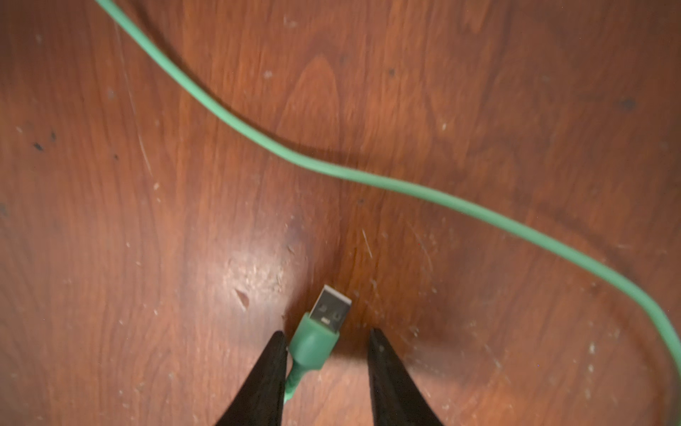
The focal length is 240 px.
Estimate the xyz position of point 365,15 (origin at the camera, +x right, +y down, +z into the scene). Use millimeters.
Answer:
(12, -56, 74)

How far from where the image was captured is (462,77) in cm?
7.5

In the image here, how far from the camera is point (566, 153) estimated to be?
7.6 centimetres

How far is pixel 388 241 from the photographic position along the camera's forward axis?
0.09m

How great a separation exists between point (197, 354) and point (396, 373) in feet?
0.29

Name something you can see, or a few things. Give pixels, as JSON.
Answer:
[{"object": "green cable", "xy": [369, 176]}]

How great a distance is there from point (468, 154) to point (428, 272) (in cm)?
4.1

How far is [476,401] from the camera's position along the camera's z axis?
9.8cm

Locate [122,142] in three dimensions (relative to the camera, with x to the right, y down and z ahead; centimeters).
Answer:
(-7.7, -2.3, 9.0)

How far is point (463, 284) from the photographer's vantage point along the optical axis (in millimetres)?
88

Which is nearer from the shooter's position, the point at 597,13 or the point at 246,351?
the point at 597,13

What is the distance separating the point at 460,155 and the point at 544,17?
41mm

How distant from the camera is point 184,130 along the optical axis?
87mm

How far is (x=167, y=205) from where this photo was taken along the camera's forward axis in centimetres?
9.4

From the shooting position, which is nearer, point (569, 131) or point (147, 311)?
point (569, 131)

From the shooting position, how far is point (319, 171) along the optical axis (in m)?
0.09

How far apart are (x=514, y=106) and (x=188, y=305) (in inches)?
5.48
